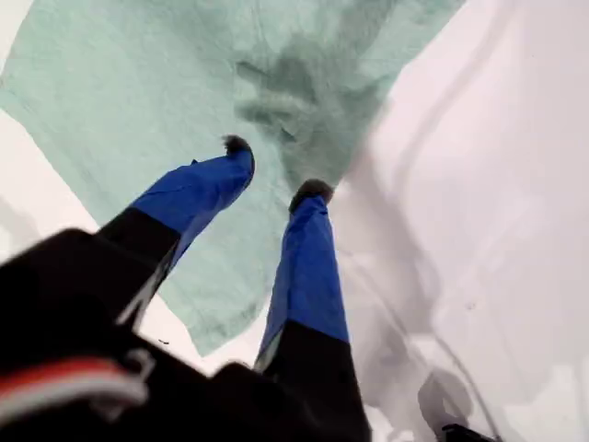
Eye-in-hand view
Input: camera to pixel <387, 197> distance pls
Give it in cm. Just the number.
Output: 25.6
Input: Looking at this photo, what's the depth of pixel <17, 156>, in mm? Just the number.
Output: 386
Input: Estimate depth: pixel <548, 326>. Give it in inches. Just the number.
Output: 9.4
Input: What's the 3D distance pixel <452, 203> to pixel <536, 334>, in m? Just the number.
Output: 0.083
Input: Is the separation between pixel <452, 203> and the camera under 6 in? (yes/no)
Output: no
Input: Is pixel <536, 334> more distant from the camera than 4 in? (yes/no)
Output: yes
